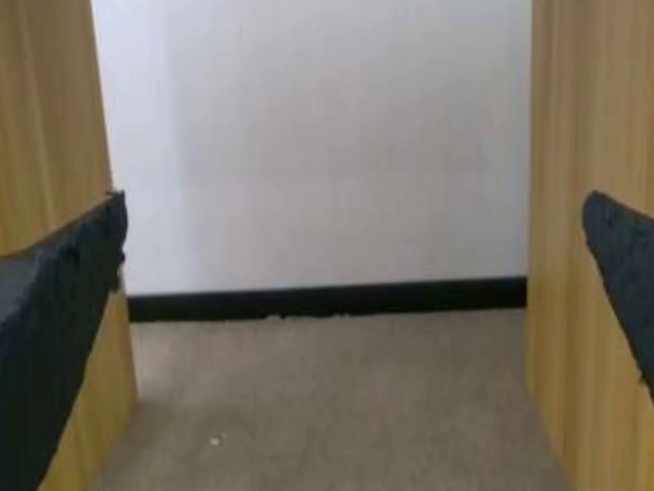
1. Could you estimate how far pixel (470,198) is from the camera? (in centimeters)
107.8
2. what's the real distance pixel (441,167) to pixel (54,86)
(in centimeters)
67.4
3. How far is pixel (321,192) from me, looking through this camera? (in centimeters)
110.8
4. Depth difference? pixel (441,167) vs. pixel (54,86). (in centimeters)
36.4
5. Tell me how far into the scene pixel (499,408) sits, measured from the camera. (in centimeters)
84.7
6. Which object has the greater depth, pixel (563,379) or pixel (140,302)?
pixel (140,302)
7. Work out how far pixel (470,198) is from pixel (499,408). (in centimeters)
33.9
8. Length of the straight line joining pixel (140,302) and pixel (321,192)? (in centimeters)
42.9
